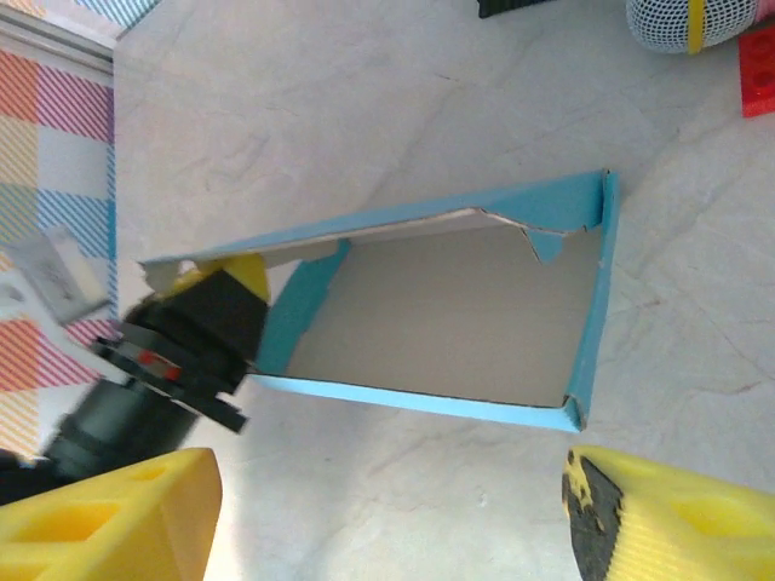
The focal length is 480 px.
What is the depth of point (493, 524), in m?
0.297
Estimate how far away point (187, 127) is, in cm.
53.5
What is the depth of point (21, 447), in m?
0.582
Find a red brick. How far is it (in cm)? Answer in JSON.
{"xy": [756, 67], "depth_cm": 20.7}
